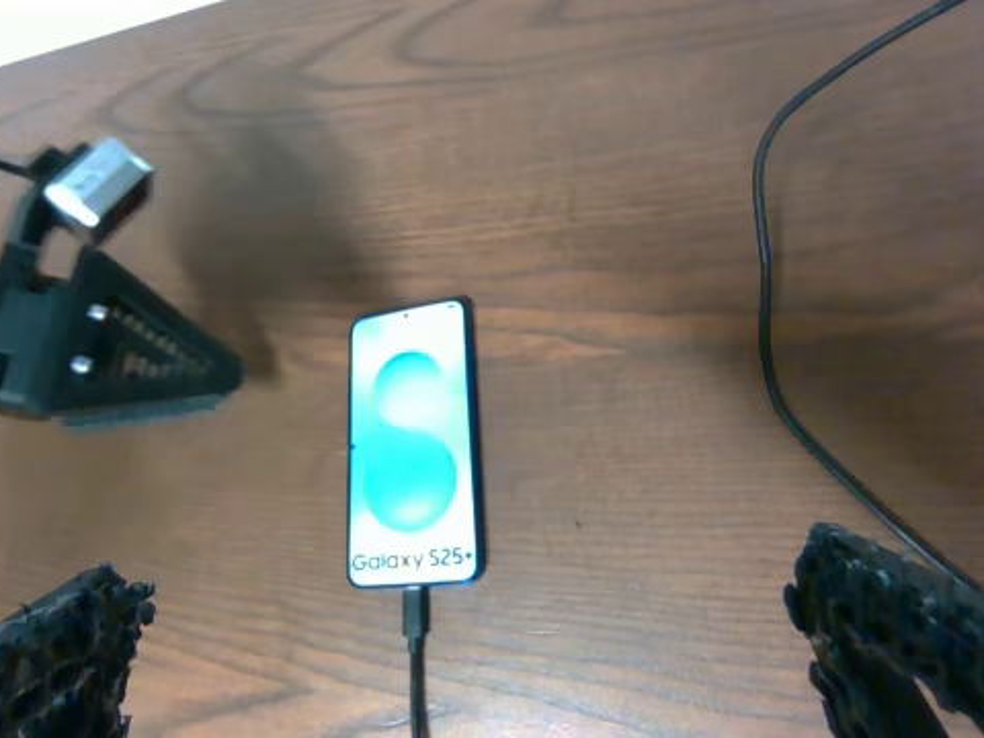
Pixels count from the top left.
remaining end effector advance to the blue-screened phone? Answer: ~241 mm
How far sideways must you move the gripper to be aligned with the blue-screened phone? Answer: left: 14 mm
